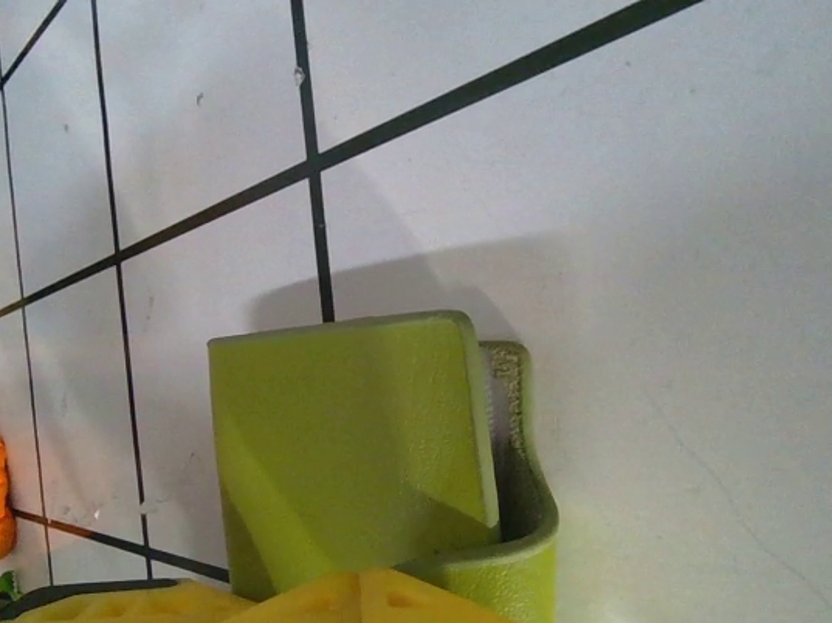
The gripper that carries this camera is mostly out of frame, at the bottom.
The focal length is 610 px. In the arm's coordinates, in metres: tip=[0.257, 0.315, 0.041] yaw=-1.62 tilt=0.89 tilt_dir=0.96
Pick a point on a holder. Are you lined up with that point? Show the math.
Holder: at (346, 451)
Spot straight below the gripper: (411, 583)
Offset right in the picture ≈ -0.013 m
Offset up in the picture ≈ 0.021 m
Picture right, in the arm's axes = (cos(yaw), sin(yaw)) = (cos(-1.62), sin(-1.62)) = (-0.049, -0.999)
Picture up, in the arm's axes = (-sin(yaw), cos(yaw)) = (0.999, -0.049)
Move = offset right · picture right + offset up · picture up = -0.013 · (-0.049, -0.999) + 0.021 · (0.999, -0.049) = (0.022, 0.012) m
Target = tip + move = (0.257, 0.315) + (0.022, 0.012) = (0.279, 0.327) m
Length of the move = √(0.022² + 0.012²) = 0.025 m
Lined up (within 0.02 m)? 0.025 ≥ 0.02, so no
